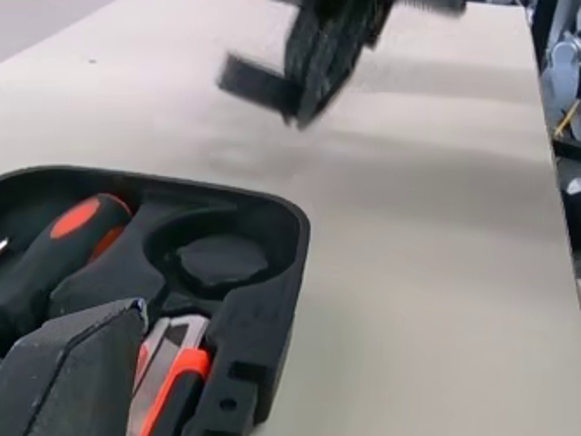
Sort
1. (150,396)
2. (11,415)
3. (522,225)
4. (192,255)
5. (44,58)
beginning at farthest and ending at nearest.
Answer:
(44,58), (522,225), (192,255), (150,396), (11,415)

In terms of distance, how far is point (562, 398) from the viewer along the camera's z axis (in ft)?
0.74

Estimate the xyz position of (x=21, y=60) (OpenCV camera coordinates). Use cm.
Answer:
(-19.4, -11.3, 52.4)

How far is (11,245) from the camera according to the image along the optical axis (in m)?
0.28

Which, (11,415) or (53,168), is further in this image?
(53,168)

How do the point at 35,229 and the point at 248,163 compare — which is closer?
the point at 35,229

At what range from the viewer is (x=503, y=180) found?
370mm

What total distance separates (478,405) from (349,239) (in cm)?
10.9

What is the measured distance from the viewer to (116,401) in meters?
0.09

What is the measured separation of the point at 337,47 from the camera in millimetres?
341

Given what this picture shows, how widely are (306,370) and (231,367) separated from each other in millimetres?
40

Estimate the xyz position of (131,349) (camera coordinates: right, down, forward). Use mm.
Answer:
(-23, 19, 101)

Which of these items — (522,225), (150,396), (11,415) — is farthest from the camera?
(522,225)

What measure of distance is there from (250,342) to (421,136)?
23.8 centimetres

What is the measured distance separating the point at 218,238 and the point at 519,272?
0.13 meters

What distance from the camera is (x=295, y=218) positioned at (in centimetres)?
27.0

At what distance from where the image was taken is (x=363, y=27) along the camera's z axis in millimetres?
339

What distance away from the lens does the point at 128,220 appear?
0.29m

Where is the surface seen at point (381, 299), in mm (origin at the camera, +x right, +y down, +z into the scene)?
(36, 32, 273)

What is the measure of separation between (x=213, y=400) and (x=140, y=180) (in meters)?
0.13

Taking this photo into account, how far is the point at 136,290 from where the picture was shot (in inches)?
9.45

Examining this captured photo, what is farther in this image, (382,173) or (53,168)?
(382,173)

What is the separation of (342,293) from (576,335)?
0.299ft
